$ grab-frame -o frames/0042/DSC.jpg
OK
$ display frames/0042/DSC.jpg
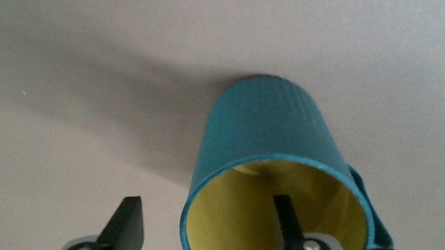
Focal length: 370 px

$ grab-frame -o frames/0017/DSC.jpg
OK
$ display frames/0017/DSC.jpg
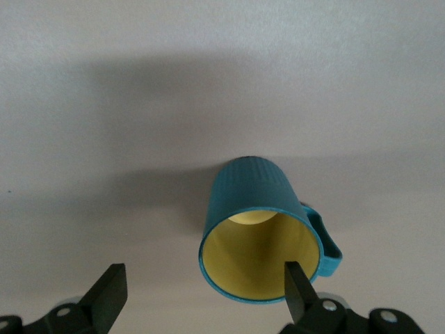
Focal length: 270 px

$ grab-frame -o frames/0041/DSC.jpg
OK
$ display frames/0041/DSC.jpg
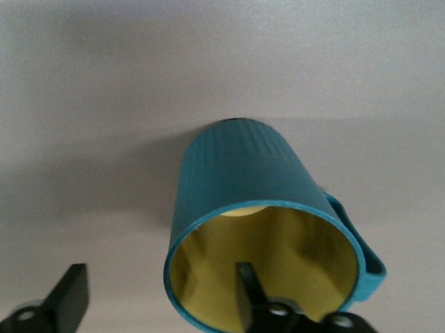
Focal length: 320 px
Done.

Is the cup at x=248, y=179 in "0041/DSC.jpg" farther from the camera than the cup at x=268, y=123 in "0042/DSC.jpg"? no
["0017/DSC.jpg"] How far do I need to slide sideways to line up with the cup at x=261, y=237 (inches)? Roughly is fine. 2 inches to the right
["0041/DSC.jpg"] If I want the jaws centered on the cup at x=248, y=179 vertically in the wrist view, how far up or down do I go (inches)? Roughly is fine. 2 inches up
